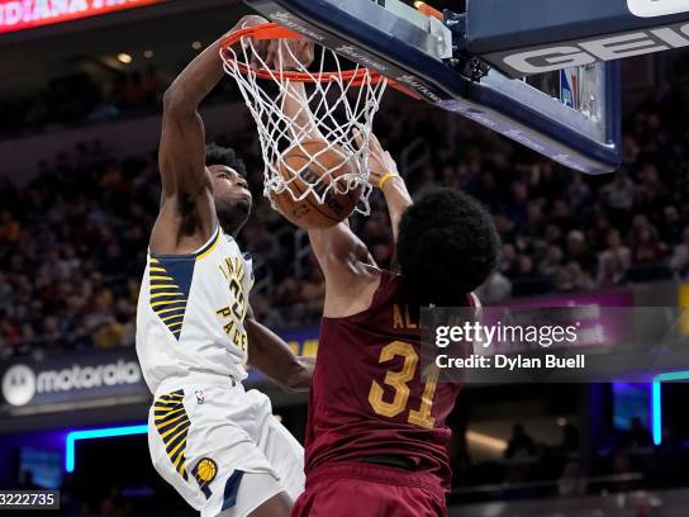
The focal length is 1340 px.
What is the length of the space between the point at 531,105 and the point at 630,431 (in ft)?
28.8

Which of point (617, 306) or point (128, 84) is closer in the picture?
point (617, 306)

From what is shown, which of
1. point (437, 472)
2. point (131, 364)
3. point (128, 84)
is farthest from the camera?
point (128, 84)

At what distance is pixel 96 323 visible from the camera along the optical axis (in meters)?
14.6

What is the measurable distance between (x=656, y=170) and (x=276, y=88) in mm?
9355

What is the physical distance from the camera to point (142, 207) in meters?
17.3

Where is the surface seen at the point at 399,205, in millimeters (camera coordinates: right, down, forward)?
(176, -168, 4277)

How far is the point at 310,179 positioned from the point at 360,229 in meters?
10.0

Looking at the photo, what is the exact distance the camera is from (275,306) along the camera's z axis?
13.6 metres

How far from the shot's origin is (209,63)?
4.37 meters

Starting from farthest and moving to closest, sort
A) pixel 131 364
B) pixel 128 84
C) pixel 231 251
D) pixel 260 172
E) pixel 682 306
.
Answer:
pixel 128 84 > pixel 260 172 > pixel 131 364 > pixel 682 306 > pixel 231 251

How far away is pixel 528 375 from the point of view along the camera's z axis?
11.0m

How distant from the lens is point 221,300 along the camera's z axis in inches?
177

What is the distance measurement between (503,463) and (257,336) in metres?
7.77

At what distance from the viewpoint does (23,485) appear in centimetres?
1472

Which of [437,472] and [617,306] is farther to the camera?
[617,306]

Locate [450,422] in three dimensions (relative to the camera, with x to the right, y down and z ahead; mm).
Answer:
(1214, 1884, 15393)

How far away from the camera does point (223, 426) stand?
14.1 ft

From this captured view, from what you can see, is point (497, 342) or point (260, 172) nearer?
point (497, 342)

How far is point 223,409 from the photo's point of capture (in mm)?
4342

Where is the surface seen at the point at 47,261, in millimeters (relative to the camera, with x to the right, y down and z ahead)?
(-3779, 40, 17081)

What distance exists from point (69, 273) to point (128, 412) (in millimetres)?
3544

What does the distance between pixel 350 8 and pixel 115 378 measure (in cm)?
1046
